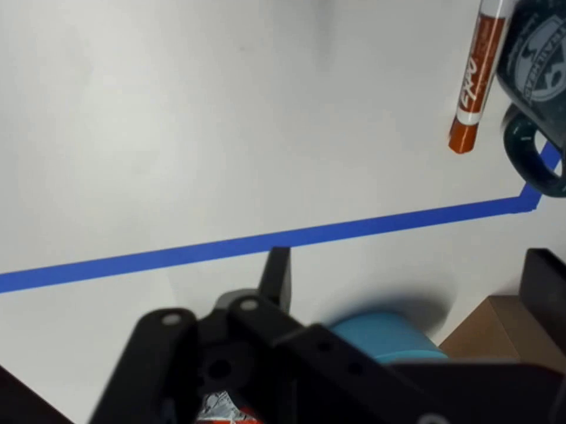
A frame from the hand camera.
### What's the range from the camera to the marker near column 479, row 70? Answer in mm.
257 millimetres

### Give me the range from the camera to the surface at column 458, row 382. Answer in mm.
87 millimetres

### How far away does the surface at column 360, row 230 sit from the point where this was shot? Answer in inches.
15.3 inches

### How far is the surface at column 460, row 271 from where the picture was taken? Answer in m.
0.464 metres

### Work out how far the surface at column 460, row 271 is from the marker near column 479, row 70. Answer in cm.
26.8 centimetres

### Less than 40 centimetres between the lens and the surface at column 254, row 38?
yes

